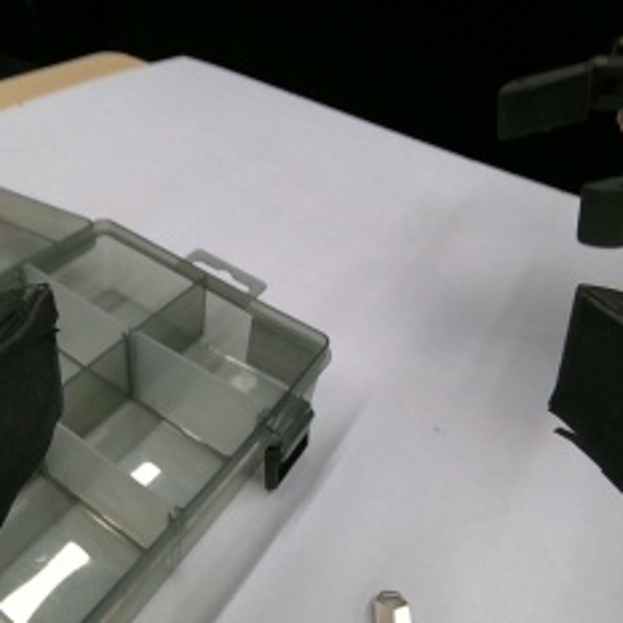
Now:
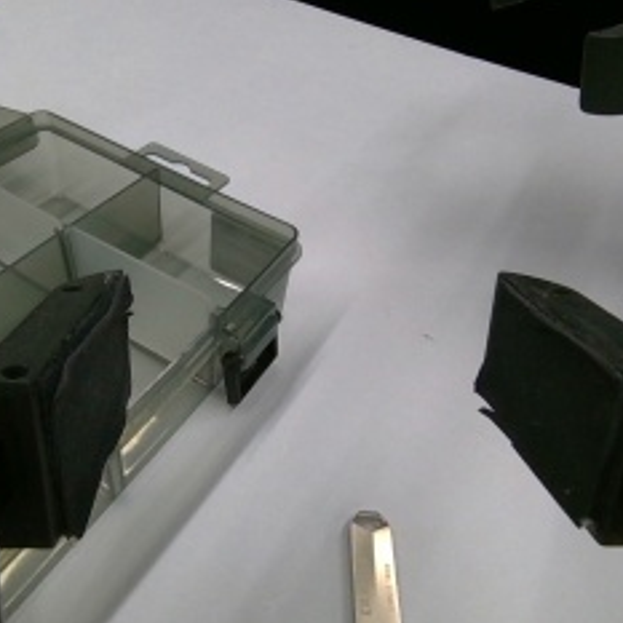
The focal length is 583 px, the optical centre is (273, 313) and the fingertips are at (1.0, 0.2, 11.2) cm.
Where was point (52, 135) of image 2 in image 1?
[110, 239]
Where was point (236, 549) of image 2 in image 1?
[276, 622]
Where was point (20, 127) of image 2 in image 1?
[85, 233]
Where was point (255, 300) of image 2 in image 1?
[295, 401]
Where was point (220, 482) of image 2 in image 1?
[260, 561]
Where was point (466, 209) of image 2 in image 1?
[468, 309]
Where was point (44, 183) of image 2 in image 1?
[98, 277]
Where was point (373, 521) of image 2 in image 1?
[394, 600]
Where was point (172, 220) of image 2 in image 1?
[214, 319]
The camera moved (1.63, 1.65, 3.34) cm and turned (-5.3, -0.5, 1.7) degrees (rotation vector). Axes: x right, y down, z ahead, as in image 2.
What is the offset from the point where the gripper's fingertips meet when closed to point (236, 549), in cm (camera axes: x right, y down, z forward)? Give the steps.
In image 1: (276, 622)
Lens distortion: small
Corrected for the turn = (276, 622) rotated by (5.3, 0.5, -1.7) degrees = (289, 556)
Shift in x = 289 - 236 = 53 px
Pixels from centre = 289 - 273 = 16 px
Depth = (focal length * move right - pixels from centre * move ahead) / shift = (583 * 1.63 - 16 * 3.34) / 53 = (950.29 - 53.44) / 53 = 896.85 / 53 = 16.9 cm
Right of the camera = (x - centre x) * depth / focal length = (236 - 273) * 16.9 / 583 = -1.1 cm
Down from the camera = (y - centre y) * depth / focal length = (549 - 313) * 16.9 / 583 = 6.8 cm
Offset = (right, down, depth) - fingertips = (-1.1, 6.8, 16.9) - (1.0, 0.2, 11.2) = (-2.1, 6.6, 5.7) cm
Between the fingers? no
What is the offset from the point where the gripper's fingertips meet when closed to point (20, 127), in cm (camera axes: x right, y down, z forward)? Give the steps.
In image 1: (85, 233)
Lens distortion: small
Corrected for the turn = (85, 233) rotated by (5.3, 0.5, -1.7) degrees = (84, 183)
Shift in x = 84 - 20 = 64 px
Pixels from centre = 84 - 273 = -189 px
Depth = (focal length * move right - pixels from centre * move ahead) / shift = (583 * 1.63 - (-189) * 3.34) / 64 = (950.29 - (-631.26)) / 64 = 1581.55 / 64 = 24.7 cm
Right of the camera = (x - centre x) * depth / focal length = (20 - 273) * 24.7 / 583 = -10.7 cm
Down from the camera = (y - centre y) * depth / focal length = (127 - 313) * 24.7 / 583 = -7.9 cm
Offset = (right, down, depth) - fingertips = (-10.7, -7.9, 24.7) - (1.0, 0.2, 11.2) = (-11.7, -8.1, 13.5) cm
Between the fingers? no
